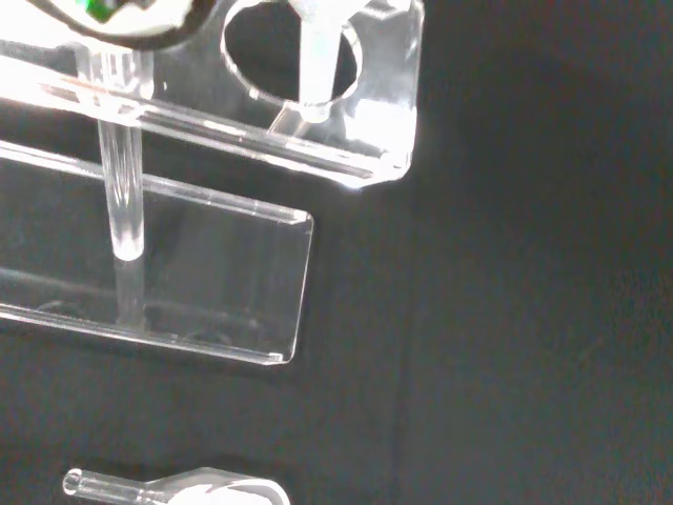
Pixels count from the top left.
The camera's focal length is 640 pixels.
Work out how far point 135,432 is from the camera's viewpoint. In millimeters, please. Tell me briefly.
Close to 320 millimetres.
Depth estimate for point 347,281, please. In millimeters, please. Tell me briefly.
385 millimetres, roughly.
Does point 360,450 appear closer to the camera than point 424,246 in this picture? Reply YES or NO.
YES
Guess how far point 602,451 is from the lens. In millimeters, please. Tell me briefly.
Roughly 385 millimetres.
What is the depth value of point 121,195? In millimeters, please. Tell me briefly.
It's 289 millimetres away.
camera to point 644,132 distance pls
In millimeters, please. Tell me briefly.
Around 507 millimetres.
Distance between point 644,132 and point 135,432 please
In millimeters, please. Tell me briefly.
The distance is about 429 millimetres.
